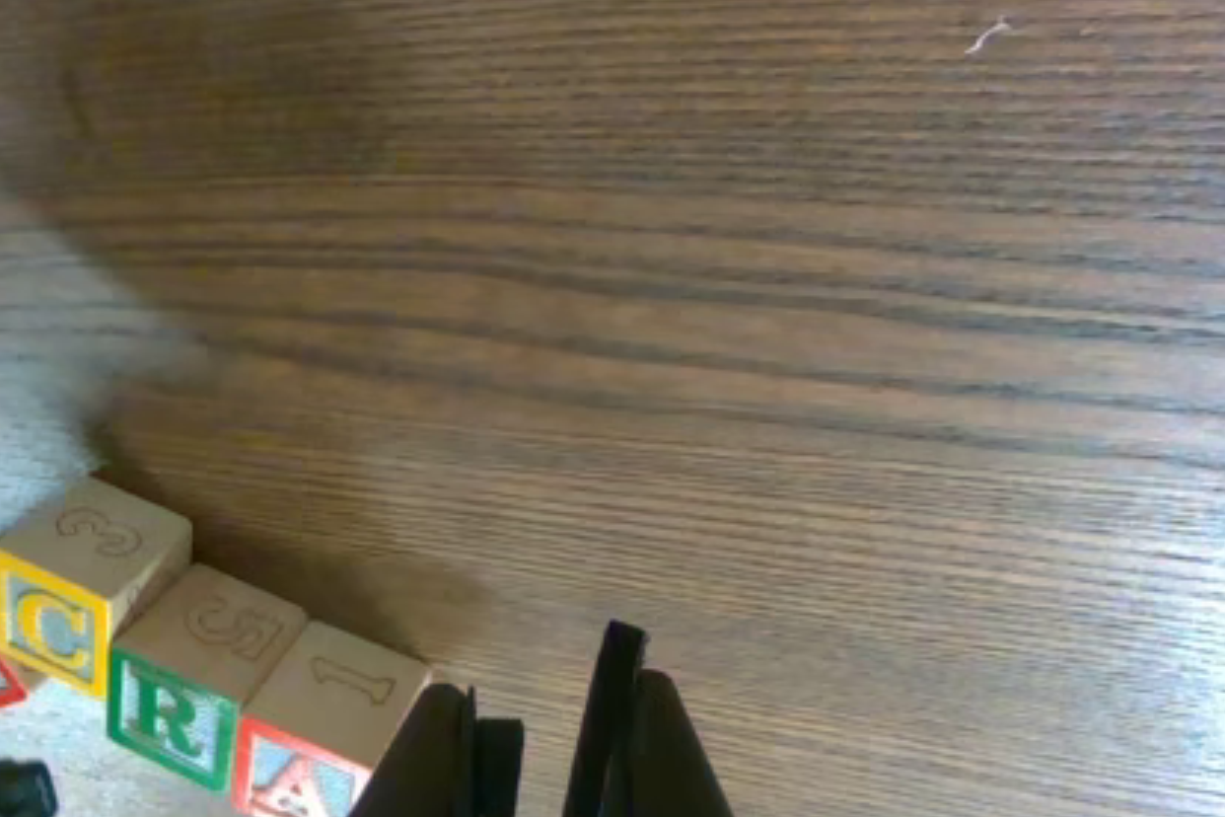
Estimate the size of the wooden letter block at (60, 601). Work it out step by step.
Actual span ≈ 4.0 cm
Endpoints: (23, 662), (126, 496)
Span in pixels = √((126 − 23)² + (662 − 496)²) = 195 px
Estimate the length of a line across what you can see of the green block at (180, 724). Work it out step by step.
Actual span ≈ 2.9 cm
Endpoints: (111, 690), (233, 751)
Span in pixels = √((233 − 111)² + (751 − 690)²) = 136 px
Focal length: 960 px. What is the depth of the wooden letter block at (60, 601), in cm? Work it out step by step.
Depth = focal length × actual span ÷ span in pixels = 960 × 4.0 ÷ 195 = 19.7 cm
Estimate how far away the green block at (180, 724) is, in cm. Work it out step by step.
Depth = focal length × actual span ÷ span in pixels = 960 × 2.9 ÷ 136 = 20.5 cm
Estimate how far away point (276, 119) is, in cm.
16.8
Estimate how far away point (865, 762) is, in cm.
18.3
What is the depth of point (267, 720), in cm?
18.8
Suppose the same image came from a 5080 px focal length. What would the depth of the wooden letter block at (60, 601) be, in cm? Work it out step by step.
Depth = focal length × actual span ÷ span in pixels = 5080 × 4.0 ÷ 195 = 104.2 cm
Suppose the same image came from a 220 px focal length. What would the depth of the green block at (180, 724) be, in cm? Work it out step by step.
Depth = focal length × actual span ÷ span in pixels = 220 × 2.9 ÷ 136 = 4.7 cm
